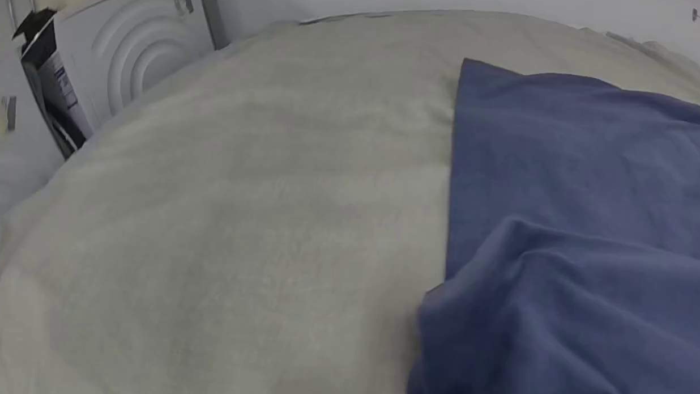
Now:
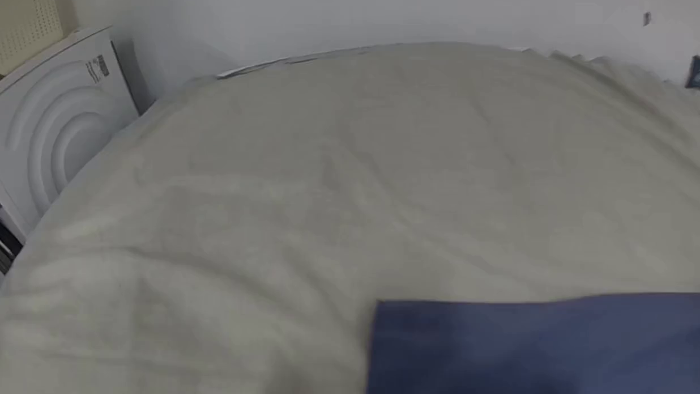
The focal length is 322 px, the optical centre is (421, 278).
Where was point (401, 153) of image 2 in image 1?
[480, 55]
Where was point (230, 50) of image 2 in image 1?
[312, 3]
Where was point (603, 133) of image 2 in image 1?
[643, 75]
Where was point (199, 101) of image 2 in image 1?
[287, 33]
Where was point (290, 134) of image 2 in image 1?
[384, 42]
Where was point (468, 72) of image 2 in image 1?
[532, 30]
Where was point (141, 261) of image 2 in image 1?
[251, 95]
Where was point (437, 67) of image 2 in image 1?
[505, 24]
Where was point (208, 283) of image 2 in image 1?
[323, 95]
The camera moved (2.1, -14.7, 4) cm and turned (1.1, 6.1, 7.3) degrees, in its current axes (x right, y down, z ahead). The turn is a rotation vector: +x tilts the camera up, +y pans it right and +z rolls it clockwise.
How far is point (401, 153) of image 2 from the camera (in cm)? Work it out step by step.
Match in image 1: (480, 55)
Lens distortion: too large to triangulate
Depth by eye ≈ 29.4 cm
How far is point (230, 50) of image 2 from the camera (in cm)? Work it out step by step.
Match in image 1: (312, 3)
Lens distortion: too large to triangulate
Depth by eye ≈ 69.0 cm
